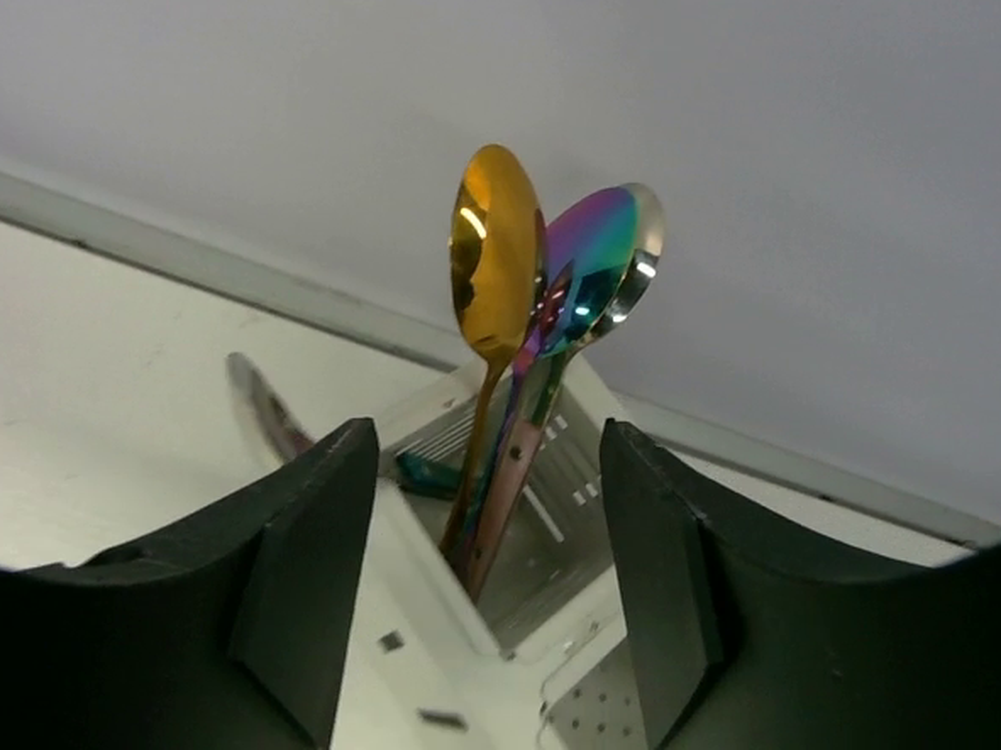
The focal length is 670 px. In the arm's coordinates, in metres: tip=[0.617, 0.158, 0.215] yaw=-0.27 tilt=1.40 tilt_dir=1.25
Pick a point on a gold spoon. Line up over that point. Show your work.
Gold spoon: at (497, 234)
Spot straight below the gripper: (420, 521)
Gap right in the picture ≈ 0.010 m
Gap up in the picture ≈ 0.074 m
Picture right, in the arm's axes = (cos(yaw), sin(yaw)) = (cos(-0.27), sin(-0.27)) = (0.964, -0.267)
Picture up, in the arm's axes = (-sin(yaw), cos(yaw)) = (0.267, 0.964)
Move = gap right · picture right + gap up · picture up = 0.010 · (0.964, -0.267) + 0.074 · (0.267, 0.964) = (0.029, 0.069) m
Target = tip + move = (0.617, 0.158) + (0.029, 0.069) = (0.646, 0.227) m
Distance to move = √(0.029² + 0.069²) = 0.075 m
Already lined up (within 0.02 m)? 0.075 ≥ 0.02, so no
